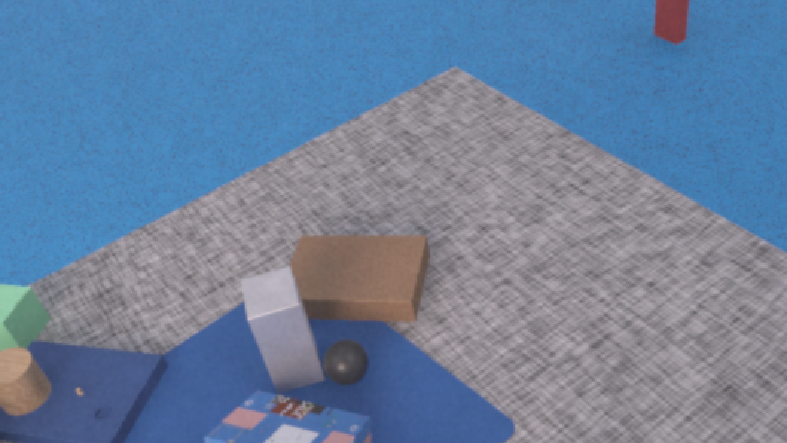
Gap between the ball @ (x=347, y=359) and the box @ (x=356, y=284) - 4.8 cm
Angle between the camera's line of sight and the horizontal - 39 degrees
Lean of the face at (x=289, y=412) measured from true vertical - 68 degrees
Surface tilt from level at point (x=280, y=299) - 1 degree
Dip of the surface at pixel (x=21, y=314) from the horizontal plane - 89 degrees
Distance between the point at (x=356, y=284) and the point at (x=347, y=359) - 10.0 cm
